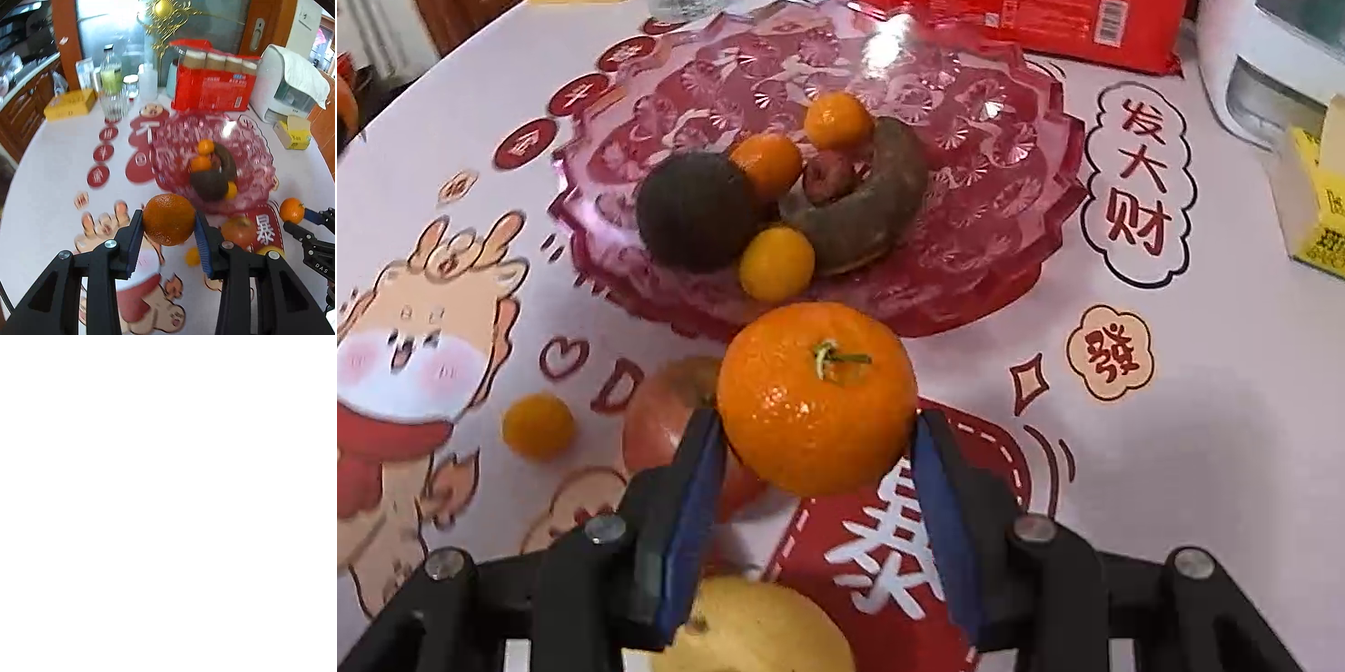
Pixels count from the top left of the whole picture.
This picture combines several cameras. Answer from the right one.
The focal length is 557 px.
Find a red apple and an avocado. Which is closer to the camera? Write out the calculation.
Red apple: at (662, 425), depth ≈ 19.3 cm
Avocado: at (695, 213), depth ≈ 23.4 cm
Depths: 19.3 < 23.4
Closer: red apple
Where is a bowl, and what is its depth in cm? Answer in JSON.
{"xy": [1007, 189], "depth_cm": 27.3}
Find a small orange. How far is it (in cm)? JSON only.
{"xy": [537, 425], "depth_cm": 22.7}
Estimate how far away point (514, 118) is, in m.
0.426
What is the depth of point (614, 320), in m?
0.289
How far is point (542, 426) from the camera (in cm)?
22.8
